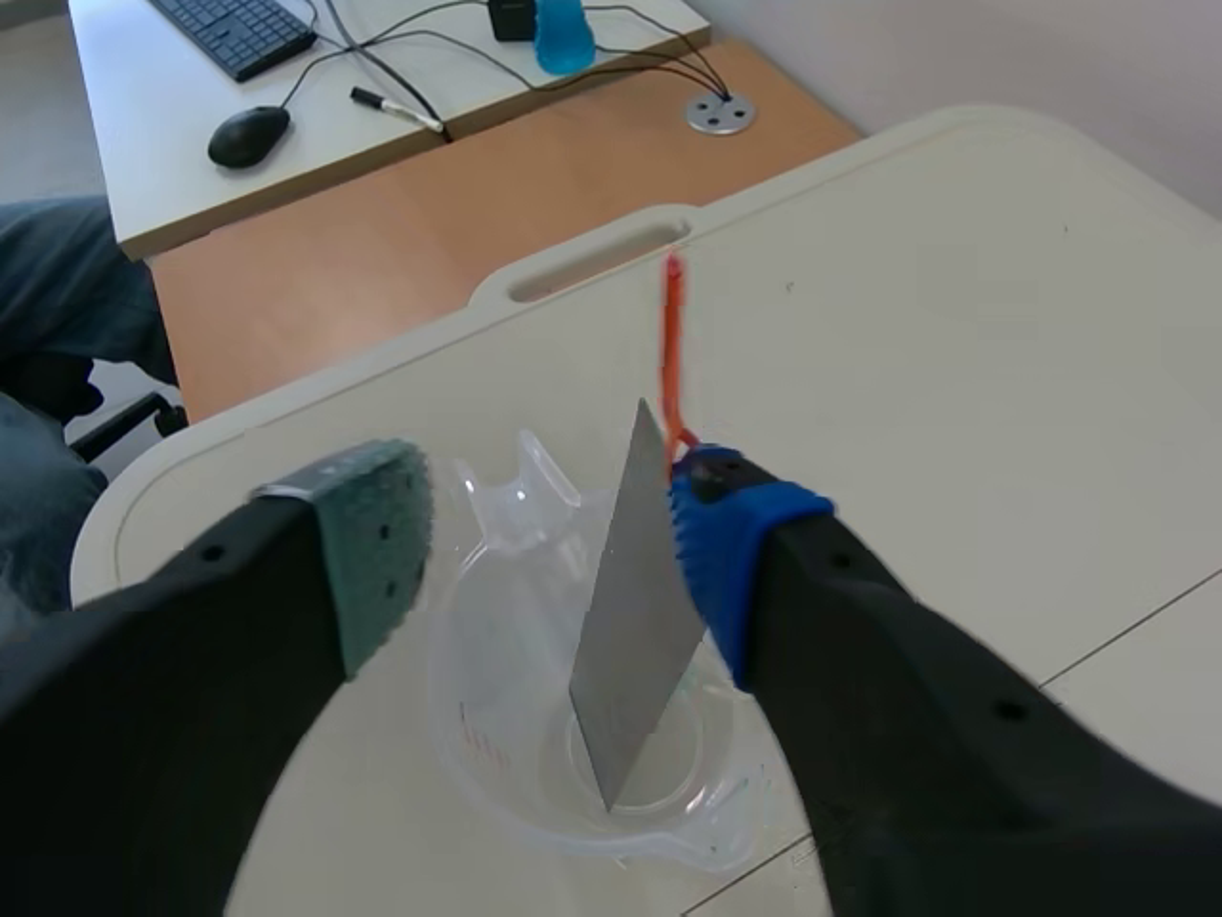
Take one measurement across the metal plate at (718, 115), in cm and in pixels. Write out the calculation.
Actual size ≈ 7.3 cm
Edge pixels: (686, 114), (755, 114)
Size in the image = 755 - 686 = 69 px
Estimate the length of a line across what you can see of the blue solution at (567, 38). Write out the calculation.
Actual size ≈ 6.4 cm
Edge pixels: (535, 38), (592, 38)
Size in the image = 592 - 535 = 57 px
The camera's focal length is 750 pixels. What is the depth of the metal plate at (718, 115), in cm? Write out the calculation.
Distance from the camera = focal length * actual size / size in the image = 750 * 7.3 / 69 = 79.3 cm
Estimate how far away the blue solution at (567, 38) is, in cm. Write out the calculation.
Distance from the camera = focal length * actual size / size in the image = 750 * 6.4 / 57 = 84.2 cm
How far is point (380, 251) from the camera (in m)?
0.72
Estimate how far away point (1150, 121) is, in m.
0.51
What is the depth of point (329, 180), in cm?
78.9
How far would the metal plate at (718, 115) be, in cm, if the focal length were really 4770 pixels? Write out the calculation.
Distance from the camera = focal length * actual size / size in the image = 4770 * 7.3 / 69 = 504.7 cm
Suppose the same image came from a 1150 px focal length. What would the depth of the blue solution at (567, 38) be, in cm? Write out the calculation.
Distance from the camera = focal length * actual size / size in the image = 1150 * 6.4 / 57 = 129.1 cm
